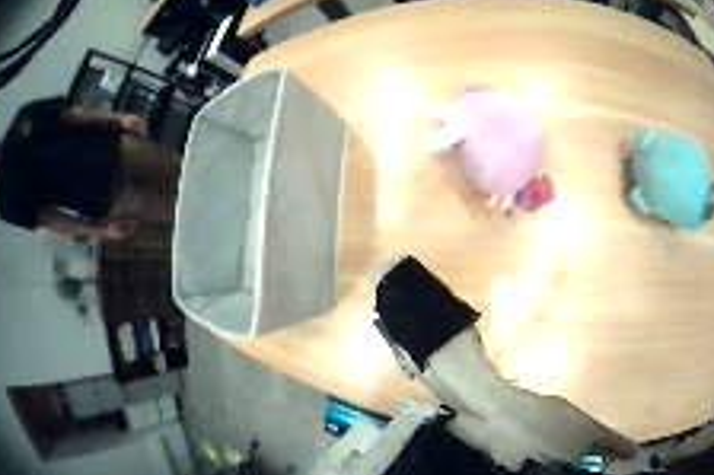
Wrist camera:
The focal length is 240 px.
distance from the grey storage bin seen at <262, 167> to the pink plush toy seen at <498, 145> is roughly 42.9 cm
